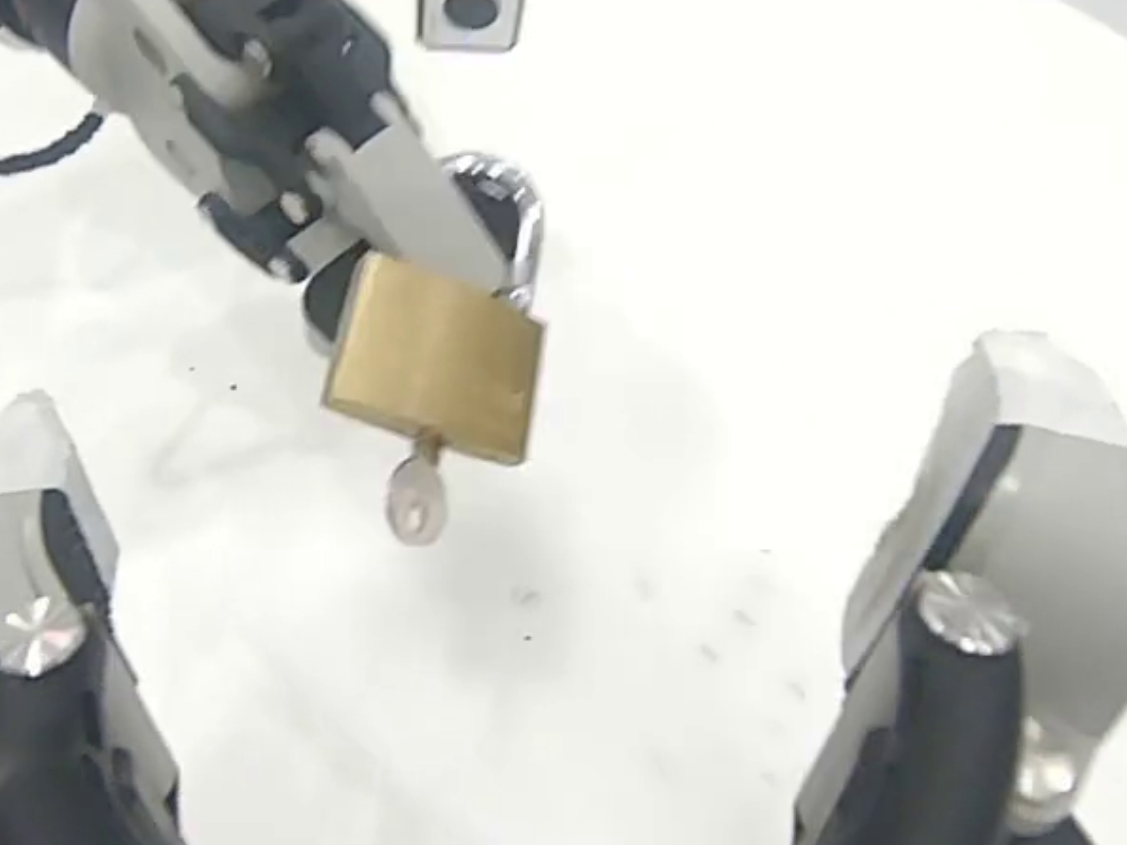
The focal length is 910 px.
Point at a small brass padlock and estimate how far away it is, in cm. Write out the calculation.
Location: (436, 359)
Edge pixels: (328, 379), (527, 435)
Size in pixels = √((527 − 328)² + (435 − 379)²) = 207 px
Actual size ≈ 4.4 cm
Distance = focal length × actual size ÷ size in pixels = 910 × 4.4 ÷ 207 = 19.3 cm
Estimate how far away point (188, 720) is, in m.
0.326
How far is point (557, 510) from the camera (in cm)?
34.0
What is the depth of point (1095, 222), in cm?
37.1
